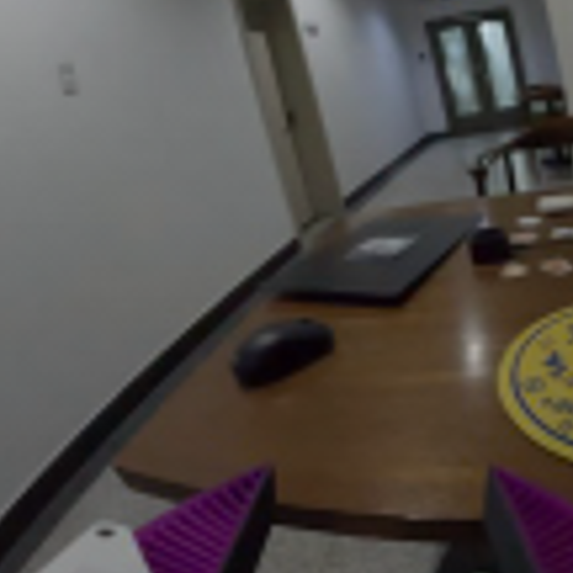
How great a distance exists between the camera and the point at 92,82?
6.079 ft

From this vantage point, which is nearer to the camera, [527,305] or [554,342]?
[554,342]

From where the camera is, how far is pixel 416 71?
20.974 feet

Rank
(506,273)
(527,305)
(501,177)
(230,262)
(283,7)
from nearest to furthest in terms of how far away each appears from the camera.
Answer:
(527,305) → (506,273) → (230,262) → (283,7) → (501,177)

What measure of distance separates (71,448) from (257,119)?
232.1 cm

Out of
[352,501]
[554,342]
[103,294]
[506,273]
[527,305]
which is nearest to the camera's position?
[352,501]

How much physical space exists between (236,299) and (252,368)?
2384 millimetres

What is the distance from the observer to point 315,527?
0.956ft

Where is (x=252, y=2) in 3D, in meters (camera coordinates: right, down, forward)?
(-0.381, -2.244, 3.197)

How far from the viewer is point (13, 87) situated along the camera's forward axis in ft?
4.867

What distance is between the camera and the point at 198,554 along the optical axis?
0.097 meters

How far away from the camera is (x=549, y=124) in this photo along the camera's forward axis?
126.2cm

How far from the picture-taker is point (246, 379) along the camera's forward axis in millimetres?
454

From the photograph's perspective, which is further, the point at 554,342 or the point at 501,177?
the point at 501,177

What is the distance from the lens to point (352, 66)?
451.5 cm

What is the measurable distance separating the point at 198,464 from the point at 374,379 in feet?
0.558

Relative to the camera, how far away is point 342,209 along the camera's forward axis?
4.121m

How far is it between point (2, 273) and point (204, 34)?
6.021 feet

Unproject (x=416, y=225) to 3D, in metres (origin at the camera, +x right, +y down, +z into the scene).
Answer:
(0.213, -0.103, 0.747)

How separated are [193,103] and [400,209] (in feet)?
6.467

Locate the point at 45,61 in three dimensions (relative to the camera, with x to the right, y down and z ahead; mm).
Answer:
(-1085, -948, 1597)

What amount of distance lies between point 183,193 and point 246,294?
79.5 cm

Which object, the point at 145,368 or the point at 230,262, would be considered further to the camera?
the point at 230,262
